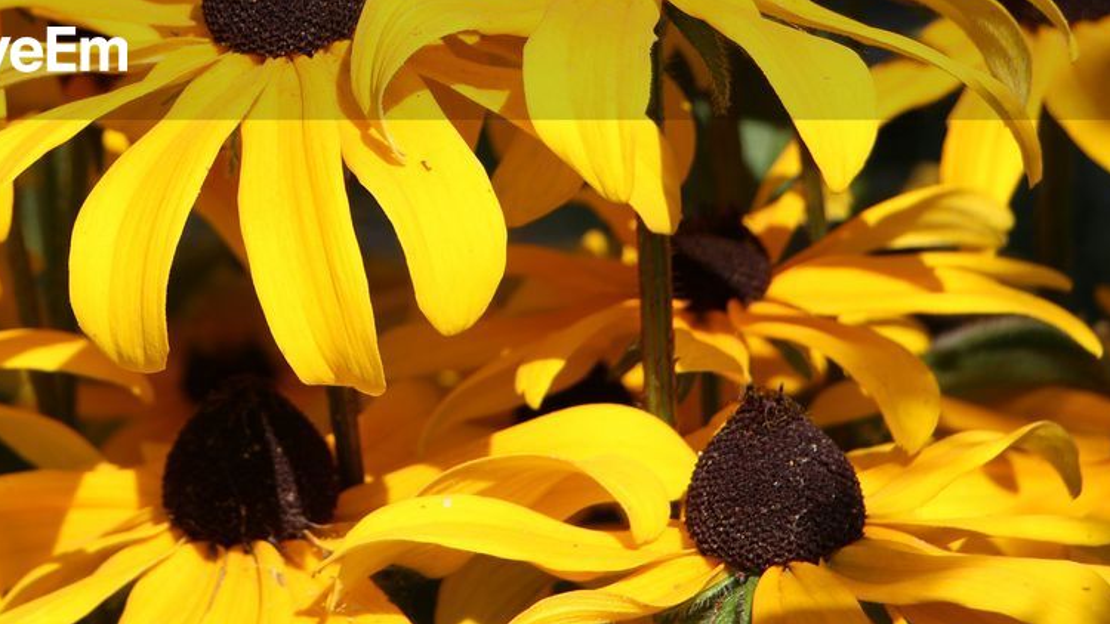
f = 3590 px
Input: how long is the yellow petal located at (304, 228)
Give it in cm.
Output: 3.5
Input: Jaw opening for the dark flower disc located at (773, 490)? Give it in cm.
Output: 1.9
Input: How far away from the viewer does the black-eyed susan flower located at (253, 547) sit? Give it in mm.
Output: 408
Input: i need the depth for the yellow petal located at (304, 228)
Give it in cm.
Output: 38.5
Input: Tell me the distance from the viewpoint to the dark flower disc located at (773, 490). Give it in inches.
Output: 15.1
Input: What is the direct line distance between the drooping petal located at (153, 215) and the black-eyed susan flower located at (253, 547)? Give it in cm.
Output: 4.6
